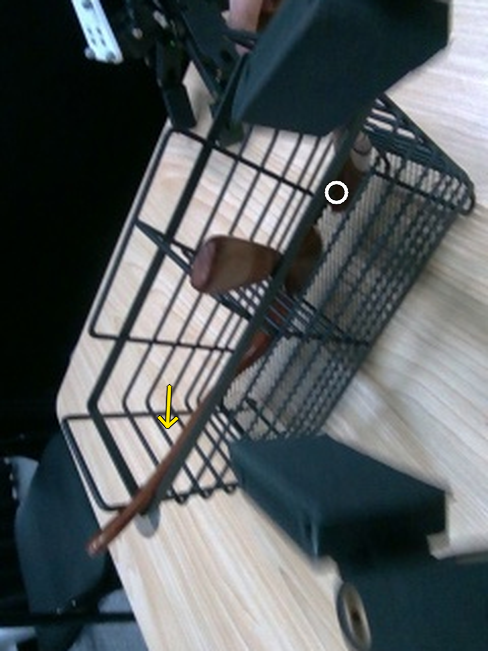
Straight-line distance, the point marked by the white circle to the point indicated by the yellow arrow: 27.2 cm.
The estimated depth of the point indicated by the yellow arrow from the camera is 41.9 cm.
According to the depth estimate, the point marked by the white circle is 24.5 cm from the camera.
